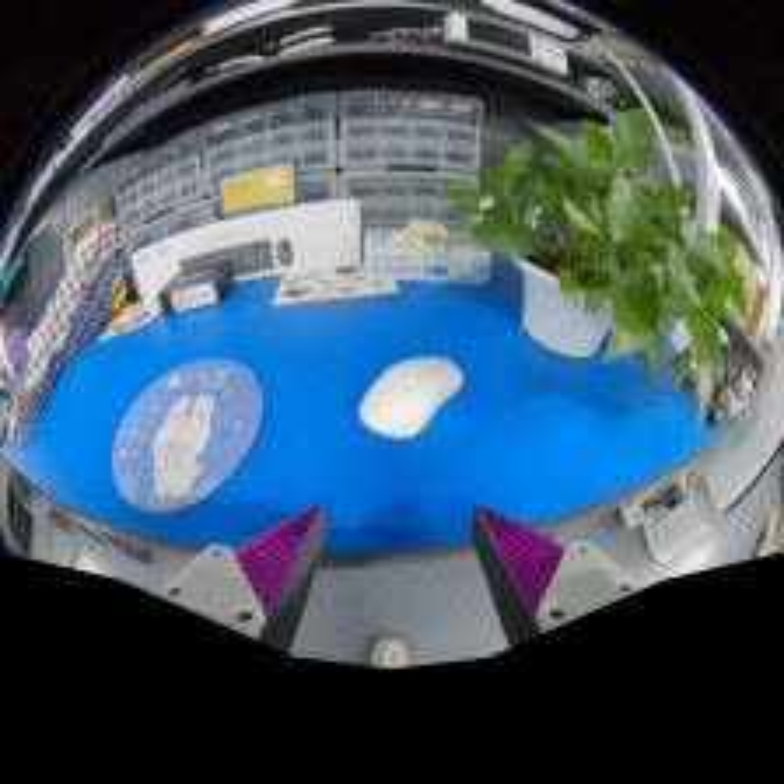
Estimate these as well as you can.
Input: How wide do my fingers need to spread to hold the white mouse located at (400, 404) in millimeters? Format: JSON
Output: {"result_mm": 55}
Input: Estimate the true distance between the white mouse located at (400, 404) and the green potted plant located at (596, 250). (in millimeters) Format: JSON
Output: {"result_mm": 258}
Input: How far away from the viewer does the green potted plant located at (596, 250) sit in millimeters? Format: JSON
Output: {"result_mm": 237}
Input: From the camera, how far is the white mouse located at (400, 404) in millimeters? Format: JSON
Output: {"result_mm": 268}
